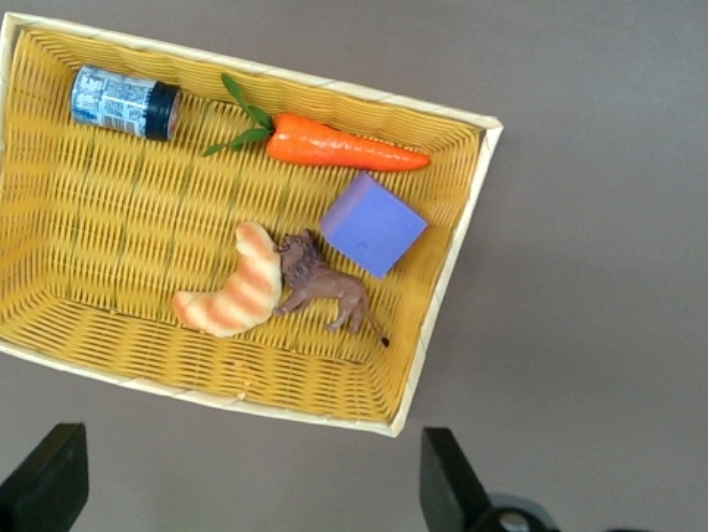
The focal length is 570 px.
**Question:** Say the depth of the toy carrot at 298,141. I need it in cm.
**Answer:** 47.3 centimetres

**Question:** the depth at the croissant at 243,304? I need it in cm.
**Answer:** 50.6 centimetres

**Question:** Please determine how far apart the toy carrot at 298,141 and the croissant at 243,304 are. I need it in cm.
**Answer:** 15.2 centimetres

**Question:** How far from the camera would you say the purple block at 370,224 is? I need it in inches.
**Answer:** 18.2 inches

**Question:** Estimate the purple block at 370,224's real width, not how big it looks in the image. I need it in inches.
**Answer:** 2.9 inches

